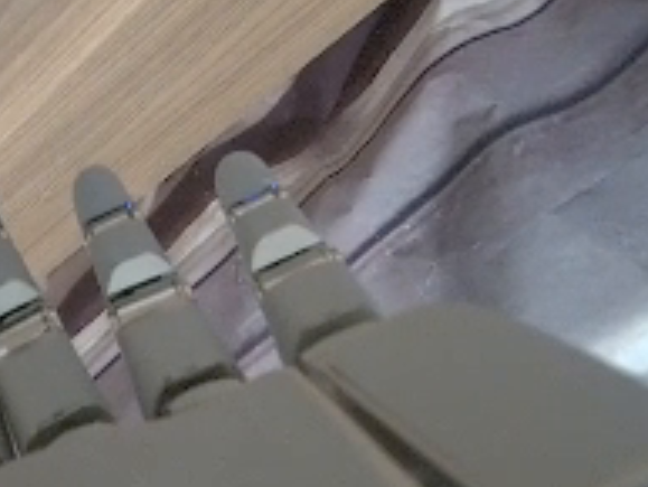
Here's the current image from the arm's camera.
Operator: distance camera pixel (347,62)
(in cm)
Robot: It's roughly 46.4 centimetres from the lens.
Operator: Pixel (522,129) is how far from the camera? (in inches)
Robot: Maybe 16.9 inches.
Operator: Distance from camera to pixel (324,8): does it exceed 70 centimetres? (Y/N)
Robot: N
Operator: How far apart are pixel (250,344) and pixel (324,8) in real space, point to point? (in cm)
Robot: Around 17.1 centimetres.
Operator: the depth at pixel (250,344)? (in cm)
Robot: It's 44.7 centimetres away.
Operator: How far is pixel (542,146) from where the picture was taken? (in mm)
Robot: It's 426 millimetres away.
